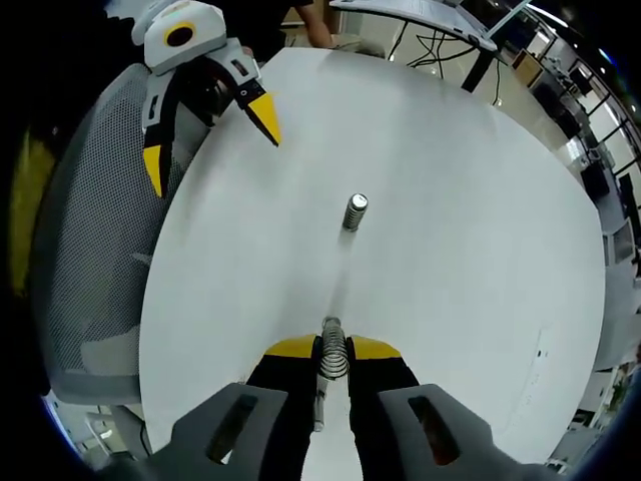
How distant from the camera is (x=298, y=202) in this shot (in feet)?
0.707

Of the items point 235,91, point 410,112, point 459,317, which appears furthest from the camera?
point 410,112

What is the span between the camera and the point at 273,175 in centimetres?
22.2

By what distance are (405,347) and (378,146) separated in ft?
0.750

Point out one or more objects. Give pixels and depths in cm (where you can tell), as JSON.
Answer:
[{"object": "mesh chair", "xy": [91, 261]}, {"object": "spring", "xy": [333, 357], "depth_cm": 10.2}]

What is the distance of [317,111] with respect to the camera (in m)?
0.248

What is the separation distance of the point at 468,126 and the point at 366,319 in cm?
34.2

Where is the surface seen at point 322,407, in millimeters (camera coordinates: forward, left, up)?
(168, 7, -163)

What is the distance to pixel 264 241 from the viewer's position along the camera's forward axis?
0.205 metres

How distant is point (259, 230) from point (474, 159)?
30.8cm

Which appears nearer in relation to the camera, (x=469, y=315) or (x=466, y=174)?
(x=469, y=315)

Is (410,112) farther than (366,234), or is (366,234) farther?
(410,112)

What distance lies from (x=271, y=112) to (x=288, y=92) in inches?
6.32

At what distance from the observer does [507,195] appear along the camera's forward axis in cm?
23.3

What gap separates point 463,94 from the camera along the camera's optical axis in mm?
286

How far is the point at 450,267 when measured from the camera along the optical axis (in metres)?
0.206

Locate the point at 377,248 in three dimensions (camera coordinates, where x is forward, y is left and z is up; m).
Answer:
(0.207, -0.047, -0.003)

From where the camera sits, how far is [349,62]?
11.27 inches
